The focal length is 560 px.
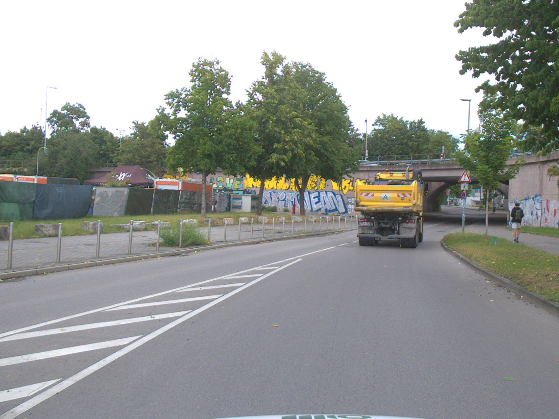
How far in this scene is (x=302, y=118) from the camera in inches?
1764

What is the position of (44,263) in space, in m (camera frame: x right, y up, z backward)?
(-5.35, -1.18, -13.01)

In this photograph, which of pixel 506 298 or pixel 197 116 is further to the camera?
pixel 197 116

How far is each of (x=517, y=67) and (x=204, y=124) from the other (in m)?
26.5

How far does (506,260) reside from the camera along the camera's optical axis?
15298 millimetres

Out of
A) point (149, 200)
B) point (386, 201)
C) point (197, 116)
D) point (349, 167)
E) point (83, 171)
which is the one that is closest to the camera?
point (386, 201)

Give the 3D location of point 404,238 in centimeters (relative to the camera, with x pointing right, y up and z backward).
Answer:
(519, -114, -2323)

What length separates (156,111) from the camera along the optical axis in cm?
3480

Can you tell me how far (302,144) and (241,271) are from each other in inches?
1145

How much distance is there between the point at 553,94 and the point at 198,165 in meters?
29.4

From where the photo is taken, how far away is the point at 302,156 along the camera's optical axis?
41548 millimetres

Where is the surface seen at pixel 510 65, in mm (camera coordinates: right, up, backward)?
(4759, 2835, -11453)

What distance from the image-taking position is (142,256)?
52.3 feet

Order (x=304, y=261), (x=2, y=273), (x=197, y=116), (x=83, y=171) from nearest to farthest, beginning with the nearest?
(x=2, y=273)
(x=304, y=261)
(x=197, y=116)
(x=83, y=171)

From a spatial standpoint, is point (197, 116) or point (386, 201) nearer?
point (386, 201)

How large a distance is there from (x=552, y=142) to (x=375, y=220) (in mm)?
11196

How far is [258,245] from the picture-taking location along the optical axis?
22904 mm

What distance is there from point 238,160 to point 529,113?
89.1 feet

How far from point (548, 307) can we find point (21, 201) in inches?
992

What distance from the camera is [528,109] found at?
1121 cm

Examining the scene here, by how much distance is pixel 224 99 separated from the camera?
127ft

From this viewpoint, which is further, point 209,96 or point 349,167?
point 349,167

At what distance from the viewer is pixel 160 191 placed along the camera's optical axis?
4025cm
